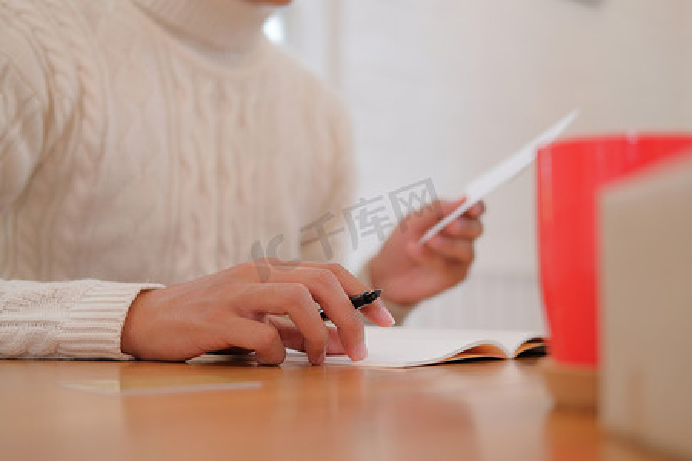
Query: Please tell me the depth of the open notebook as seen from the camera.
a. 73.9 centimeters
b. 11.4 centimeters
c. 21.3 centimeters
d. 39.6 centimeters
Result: a
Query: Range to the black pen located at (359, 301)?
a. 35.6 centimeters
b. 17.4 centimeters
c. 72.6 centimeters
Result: c
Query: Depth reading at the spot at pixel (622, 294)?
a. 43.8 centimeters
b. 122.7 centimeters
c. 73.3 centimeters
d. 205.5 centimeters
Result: a
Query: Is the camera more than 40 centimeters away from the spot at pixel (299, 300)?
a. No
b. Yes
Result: b
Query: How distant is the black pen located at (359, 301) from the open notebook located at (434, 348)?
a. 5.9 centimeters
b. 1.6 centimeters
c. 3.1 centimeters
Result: a
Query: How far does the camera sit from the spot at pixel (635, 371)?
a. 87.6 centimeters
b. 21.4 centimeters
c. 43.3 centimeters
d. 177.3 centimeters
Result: c
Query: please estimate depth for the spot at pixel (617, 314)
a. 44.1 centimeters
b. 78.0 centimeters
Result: a
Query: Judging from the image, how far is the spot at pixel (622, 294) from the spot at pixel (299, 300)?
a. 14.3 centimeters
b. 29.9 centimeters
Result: b
